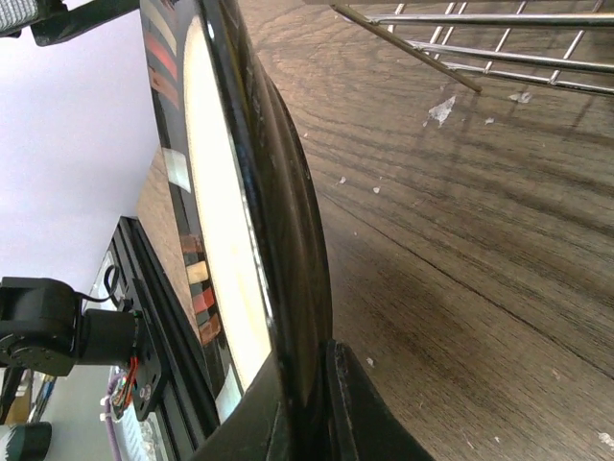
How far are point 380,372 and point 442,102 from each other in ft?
0.511

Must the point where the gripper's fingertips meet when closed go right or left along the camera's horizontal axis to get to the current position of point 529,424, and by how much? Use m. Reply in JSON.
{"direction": "right", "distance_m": 0.087}

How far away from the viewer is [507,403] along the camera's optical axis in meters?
0.153

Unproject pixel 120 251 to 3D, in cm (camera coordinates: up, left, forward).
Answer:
(-3.5, 31.2, 62.8)

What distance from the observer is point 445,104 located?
0.698 feet

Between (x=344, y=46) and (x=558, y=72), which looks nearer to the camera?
(x=558, y=72)

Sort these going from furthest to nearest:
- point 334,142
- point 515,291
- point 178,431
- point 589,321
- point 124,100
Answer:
point 124,100, point 178,431, point 334,142, point 515,291, point 589,321

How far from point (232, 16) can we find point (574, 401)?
167 mm

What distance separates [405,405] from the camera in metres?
0.186

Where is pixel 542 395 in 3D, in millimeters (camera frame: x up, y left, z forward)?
(-64, -93, 145)

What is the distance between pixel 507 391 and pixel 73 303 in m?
0.413

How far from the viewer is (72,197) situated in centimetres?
64.1

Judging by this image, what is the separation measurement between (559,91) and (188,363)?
36.7 cm

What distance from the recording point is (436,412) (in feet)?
0.571

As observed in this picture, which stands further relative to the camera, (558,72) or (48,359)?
(48,359)

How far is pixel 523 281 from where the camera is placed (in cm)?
16.0

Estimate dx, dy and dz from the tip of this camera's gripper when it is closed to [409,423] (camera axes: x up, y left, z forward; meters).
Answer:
(-0.060, -0.050, 0.087)

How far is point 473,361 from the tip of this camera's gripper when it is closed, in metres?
0.106

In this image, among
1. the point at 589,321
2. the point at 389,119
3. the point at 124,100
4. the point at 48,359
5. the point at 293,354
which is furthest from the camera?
the point at 124,100

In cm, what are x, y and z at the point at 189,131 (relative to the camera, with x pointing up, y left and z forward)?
(4.9, 5.7, 18.3)

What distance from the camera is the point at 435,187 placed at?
8.06 inches

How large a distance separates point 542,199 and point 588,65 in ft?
0.201

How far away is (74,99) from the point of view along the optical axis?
0.586 meters

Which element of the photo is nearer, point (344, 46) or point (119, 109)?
point (344, 46)

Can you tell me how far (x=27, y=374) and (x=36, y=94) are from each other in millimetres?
931

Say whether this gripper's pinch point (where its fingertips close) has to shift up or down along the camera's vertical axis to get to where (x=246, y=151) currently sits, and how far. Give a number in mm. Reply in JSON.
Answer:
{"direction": "up", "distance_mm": 48}

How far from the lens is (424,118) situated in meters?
0.221
